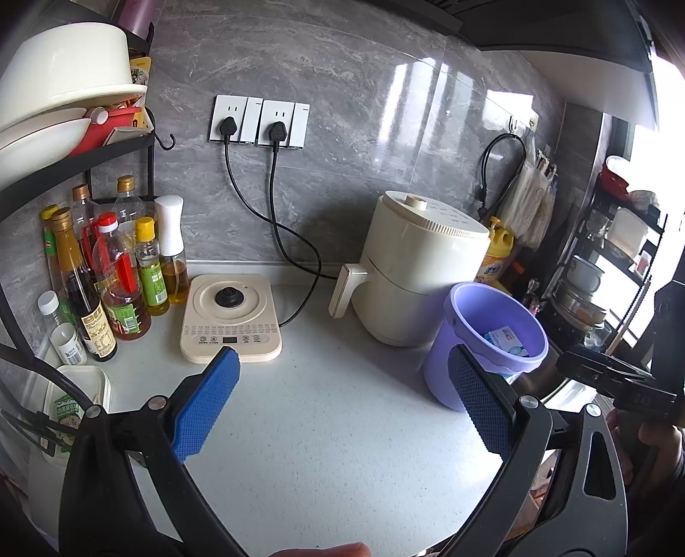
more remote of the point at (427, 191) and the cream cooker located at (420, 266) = point at (427, 191)
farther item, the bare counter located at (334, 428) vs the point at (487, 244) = point at (487, 244)
